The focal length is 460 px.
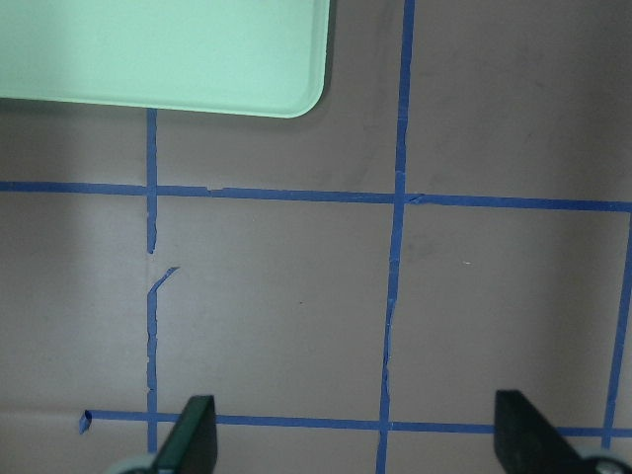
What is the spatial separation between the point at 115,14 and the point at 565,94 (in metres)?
0.432

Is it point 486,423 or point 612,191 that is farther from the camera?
point 486,423

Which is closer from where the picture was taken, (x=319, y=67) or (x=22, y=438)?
(x=319, y=67)

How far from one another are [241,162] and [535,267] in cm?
30.9

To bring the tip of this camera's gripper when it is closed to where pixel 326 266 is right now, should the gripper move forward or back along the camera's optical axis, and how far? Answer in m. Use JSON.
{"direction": "forward", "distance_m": 0.296}

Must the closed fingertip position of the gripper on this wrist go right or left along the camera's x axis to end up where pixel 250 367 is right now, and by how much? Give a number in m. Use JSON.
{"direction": "left", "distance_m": 0.081}

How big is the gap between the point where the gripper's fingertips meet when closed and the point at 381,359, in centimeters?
31.9

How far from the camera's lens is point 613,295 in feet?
1.509

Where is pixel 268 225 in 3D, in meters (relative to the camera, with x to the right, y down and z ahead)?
(-0.048, -0.013, 0.452)

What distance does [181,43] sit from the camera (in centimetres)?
43.0

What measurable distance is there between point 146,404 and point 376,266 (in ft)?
0.909

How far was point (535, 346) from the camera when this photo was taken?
1.530 feet

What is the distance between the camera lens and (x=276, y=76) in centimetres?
43.4

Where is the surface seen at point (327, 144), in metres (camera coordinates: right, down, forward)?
(0.010, -0.091, 0.443)

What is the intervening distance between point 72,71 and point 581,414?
0.613 m

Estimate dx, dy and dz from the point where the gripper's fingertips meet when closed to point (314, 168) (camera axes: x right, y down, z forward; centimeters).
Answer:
(-1.5, -12.6, 28.5)

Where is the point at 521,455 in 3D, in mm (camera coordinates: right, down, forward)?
(57, 60, 126)

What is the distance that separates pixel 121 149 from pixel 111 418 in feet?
0.907

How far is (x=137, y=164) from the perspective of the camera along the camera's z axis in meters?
0.446

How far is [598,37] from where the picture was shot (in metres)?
0.429

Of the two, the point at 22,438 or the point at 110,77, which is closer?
the point at 110,77

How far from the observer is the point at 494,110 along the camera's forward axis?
1.437 ft

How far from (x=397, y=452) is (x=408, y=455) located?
12 mm

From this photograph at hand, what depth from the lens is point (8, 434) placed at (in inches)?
18.84

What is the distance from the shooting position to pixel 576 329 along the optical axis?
46.4 centimetres
